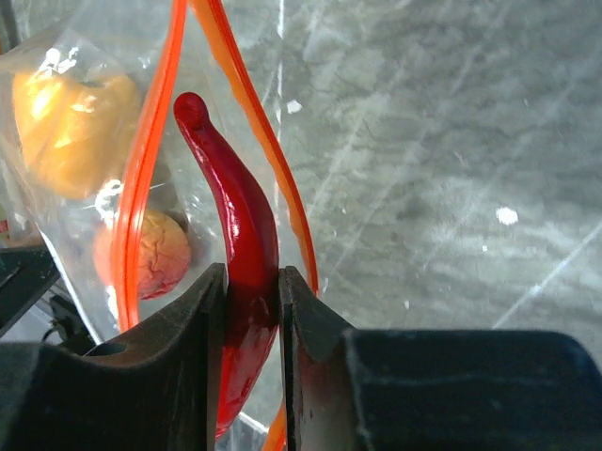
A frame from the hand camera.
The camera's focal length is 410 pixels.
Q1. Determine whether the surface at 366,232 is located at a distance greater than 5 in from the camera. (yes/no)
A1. yes

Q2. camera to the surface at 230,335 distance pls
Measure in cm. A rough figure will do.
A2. 13 cm

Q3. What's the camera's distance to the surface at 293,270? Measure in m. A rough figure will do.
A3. 0.14 m

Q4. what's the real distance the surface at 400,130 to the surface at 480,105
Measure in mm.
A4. 34 mm

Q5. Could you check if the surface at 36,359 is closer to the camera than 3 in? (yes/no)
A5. yes

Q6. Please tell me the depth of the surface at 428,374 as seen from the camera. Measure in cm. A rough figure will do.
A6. 3 cm

